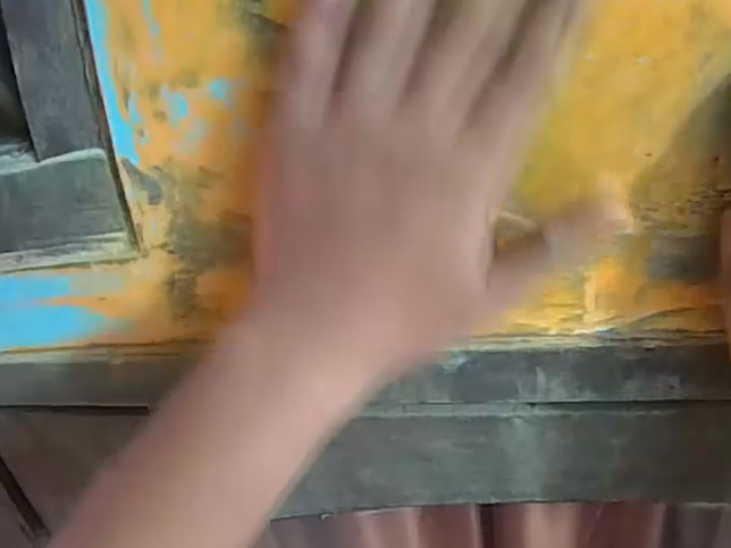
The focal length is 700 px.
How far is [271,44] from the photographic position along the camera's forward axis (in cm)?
23.6

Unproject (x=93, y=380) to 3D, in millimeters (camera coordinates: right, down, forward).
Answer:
(-146, 51, 348)

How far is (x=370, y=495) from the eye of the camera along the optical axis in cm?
36.3

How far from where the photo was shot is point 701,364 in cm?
27.3

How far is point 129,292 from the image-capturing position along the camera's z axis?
31.1 cm

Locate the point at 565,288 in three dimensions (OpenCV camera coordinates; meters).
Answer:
(0.078, 0.005, 0.268)

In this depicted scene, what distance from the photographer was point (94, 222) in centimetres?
29.9

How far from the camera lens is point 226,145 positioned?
26.4 centimetres

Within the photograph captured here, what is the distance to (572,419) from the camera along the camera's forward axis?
1.024ft

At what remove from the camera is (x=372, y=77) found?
0.733ft

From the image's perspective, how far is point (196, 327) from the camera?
31.0cm
